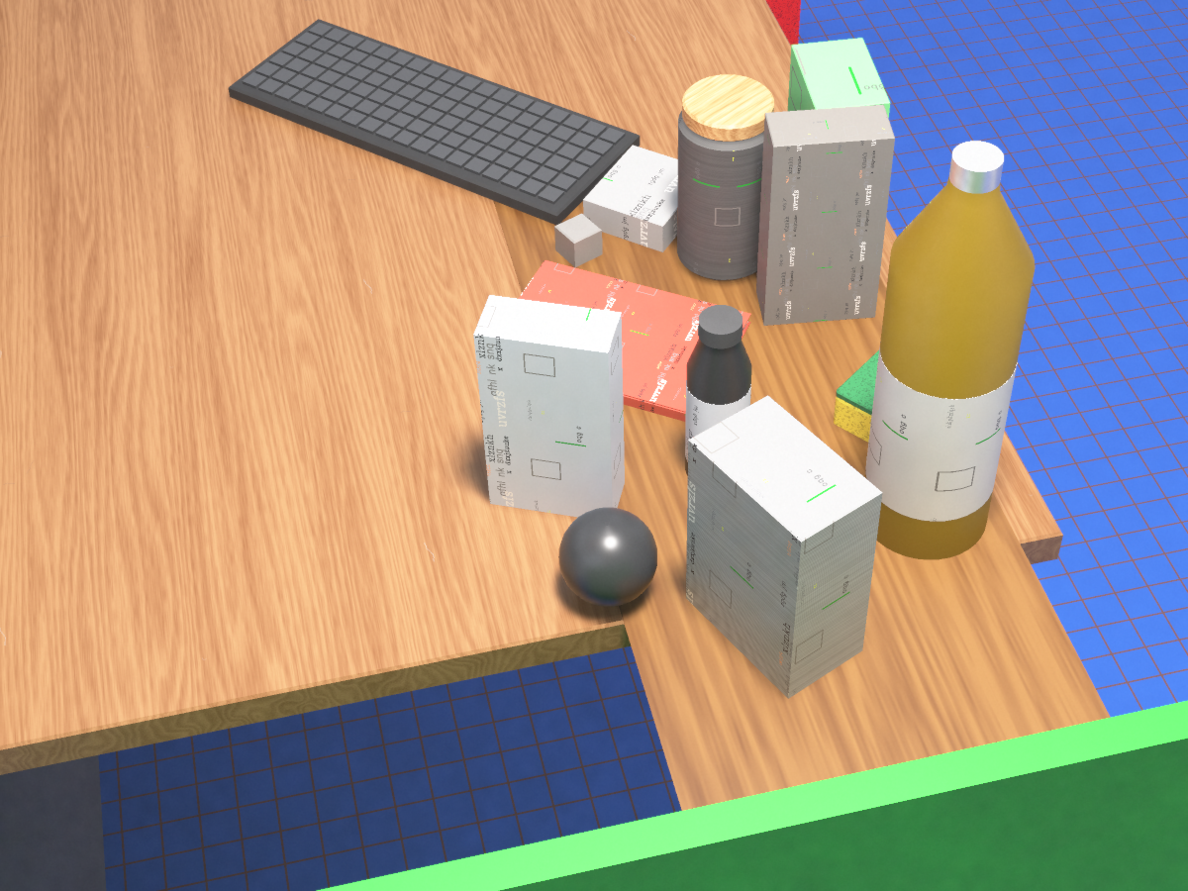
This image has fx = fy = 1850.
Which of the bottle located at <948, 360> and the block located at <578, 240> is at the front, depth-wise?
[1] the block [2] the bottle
[2]
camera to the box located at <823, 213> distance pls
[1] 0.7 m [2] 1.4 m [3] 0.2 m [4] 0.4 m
[2]
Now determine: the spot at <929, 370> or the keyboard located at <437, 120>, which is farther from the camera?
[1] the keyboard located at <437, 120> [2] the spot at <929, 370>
[1]
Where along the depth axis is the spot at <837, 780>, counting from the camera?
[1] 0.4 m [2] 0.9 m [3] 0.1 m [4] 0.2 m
[2]
